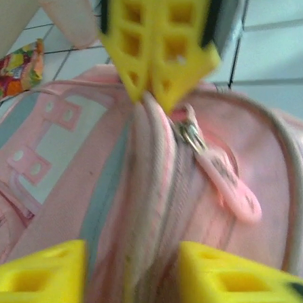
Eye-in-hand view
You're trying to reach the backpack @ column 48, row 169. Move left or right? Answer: left
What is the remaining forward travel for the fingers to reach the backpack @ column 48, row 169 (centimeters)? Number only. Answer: 13.2
